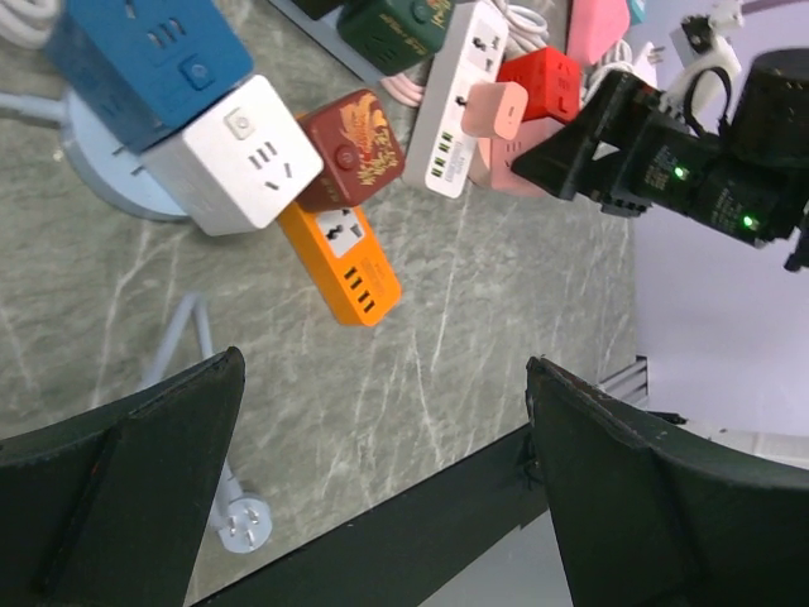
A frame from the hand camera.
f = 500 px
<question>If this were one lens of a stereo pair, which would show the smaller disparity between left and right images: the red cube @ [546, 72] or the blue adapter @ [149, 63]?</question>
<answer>The red cube.</answer>
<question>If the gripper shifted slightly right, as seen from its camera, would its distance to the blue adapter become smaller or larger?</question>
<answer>Larger.</answer>
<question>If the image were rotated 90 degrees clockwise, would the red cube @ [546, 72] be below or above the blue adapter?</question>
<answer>Below.</answer>
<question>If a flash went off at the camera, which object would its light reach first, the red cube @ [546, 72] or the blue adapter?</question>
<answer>The blue adapter.</answer>
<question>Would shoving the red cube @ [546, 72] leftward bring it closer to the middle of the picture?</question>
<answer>Yes.</answer>
